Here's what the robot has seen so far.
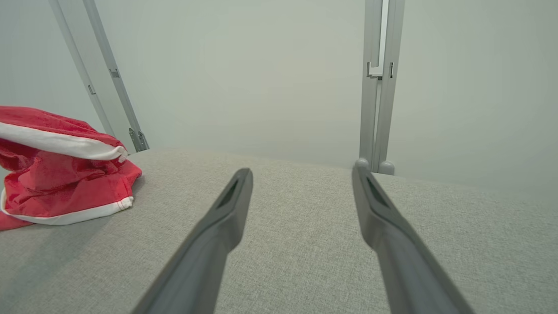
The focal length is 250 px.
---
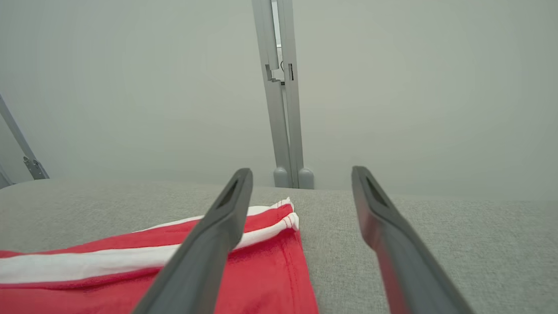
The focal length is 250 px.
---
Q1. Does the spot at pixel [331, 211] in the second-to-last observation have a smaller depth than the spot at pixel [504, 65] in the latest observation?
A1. yep

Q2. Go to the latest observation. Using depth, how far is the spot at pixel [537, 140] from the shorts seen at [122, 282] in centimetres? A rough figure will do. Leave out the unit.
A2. 70

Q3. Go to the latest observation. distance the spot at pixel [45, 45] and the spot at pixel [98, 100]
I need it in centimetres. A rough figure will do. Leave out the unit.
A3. 20

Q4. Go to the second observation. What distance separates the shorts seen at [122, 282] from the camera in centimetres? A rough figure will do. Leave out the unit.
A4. 20

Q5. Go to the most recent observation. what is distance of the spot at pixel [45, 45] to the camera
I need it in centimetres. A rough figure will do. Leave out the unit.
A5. 70

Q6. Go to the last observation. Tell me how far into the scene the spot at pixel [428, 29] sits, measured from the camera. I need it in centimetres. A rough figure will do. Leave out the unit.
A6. 43

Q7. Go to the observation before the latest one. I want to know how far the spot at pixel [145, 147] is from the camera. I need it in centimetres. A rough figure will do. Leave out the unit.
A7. 117

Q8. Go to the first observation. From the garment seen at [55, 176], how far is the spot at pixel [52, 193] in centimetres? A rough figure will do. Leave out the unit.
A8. 3

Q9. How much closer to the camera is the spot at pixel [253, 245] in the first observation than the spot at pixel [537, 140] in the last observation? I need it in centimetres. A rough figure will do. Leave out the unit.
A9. 17

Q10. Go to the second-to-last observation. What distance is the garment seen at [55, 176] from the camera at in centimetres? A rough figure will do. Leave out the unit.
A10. 36

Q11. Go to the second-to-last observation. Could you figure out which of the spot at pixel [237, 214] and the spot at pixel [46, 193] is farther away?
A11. spot at pixel [46, 193]

